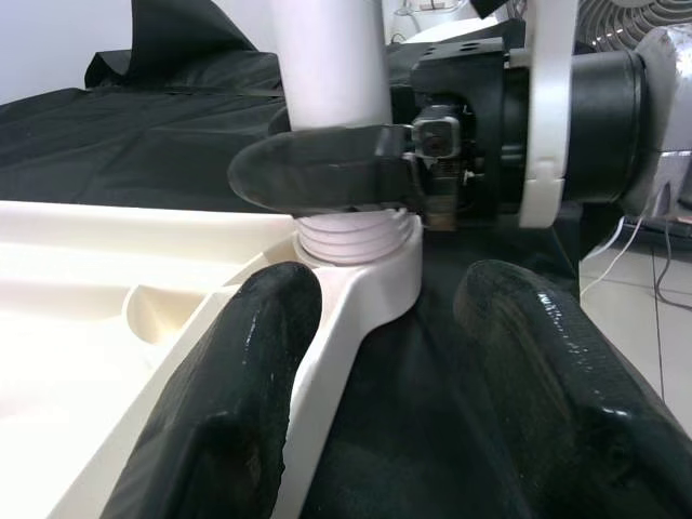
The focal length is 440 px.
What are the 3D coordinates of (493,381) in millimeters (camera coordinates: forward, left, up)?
(81, -26, -23)

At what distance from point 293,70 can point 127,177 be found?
9.31 inches

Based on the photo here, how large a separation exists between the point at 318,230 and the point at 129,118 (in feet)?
1.175

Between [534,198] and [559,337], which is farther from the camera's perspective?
[534,198]

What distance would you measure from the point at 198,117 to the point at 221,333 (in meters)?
0.396

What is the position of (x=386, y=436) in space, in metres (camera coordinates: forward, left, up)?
(0.156, -0.013, -0.063)

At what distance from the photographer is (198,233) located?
7.90 inches

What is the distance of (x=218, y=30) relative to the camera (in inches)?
21.60

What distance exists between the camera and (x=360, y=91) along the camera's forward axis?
146 millimetres

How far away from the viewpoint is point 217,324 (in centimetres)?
7.4

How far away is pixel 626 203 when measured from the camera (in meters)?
0.138

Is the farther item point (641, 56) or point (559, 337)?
point (641, 56)

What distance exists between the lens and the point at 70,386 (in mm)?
178

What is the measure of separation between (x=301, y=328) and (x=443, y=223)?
80mm

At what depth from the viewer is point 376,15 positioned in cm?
14.1

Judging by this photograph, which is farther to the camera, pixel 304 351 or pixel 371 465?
pixel 371 465

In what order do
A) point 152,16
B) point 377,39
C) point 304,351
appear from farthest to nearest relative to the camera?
1. point 152,16
2. point 377,39
3. point 304,351

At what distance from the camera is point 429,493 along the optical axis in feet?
0.458

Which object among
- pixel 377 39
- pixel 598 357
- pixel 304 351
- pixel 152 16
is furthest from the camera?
pixel 152 16

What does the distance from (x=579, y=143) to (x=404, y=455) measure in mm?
114

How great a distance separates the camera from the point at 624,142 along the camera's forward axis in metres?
0.125

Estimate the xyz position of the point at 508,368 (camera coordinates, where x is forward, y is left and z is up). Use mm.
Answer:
(74, -27, -19)

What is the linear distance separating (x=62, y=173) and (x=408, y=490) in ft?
1.150
